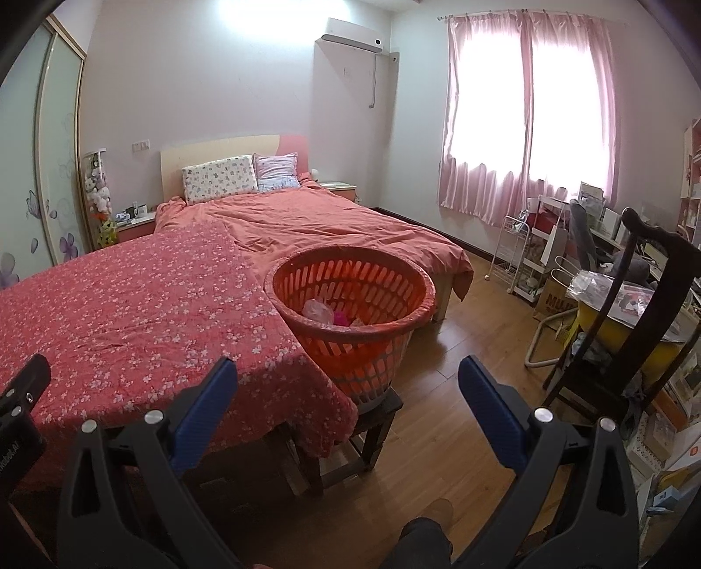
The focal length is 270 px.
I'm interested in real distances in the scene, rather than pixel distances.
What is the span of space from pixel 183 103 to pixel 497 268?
3.220 metres

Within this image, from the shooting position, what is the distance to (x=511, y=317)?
5.122 ft

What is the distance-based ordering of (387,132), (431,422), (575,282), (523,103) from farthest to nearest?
(387,132), (523,103), (431,422), (575,282)

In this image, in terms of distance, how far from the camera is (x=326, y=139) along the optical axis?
2.669m

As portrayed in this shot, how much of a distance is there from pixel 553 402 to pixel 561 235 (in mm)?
1034

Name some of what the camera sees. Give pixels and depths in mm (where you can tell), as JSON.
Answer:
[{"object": "round orange plastic basket", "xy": [351, 289], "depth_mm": 580}, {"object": "floral-covered table", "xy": [131, 307], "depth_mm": 300}, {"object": "small dark wooden stool", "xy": [373, 420], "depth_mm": 507}, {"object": "bright pink scrap", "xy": [341, 318]}]

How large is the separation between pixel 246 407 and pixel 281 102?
2838 mm

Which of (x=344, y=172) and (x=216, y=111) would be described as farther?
(x=344, y=172)

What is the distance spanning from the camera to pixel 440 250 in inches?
48.52

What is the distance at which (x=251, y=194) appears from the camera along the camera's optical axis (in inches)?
83.22

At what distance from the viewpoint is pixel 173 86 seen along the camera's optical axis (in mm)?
1524

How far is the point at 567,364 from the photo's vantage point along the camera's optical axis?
26.22 inches

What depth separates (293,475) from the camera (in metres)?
0.731

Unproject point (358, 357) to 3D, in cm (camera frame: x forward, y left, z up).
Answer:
(34.9, -1.2, -9.4)

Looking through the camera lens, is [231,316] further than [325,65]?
No

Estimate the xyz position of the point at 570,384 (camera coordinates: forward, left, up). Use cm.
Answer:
(64.1, -75.5, -33.6)

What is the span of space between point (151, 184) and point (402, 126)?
2.781 meters

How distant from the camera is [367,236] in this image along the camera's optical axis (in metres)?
1.298
